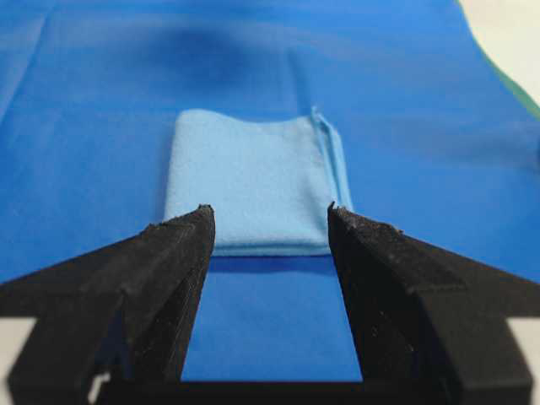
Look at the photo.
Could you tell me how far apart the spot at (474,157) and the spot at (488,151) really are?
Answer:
Around 1.9 centimetres.
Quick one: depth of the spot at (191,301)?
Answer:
Around 14.2 centimetres.
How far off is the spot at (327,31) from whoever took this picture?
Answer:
Around 65.3 centimetres.
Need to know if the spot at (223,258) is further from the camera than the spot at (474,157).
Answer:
Nope.
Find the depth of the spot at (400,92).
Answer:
Around 57.4 centimetres.
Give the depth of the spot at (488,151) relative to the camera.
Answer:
Around 51.7 centimetres.
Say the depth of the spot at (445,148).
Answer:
Around 51.5 centimetres.
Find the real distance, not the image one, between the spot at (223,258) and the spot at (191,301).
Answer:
Around 25.9 centimetres.
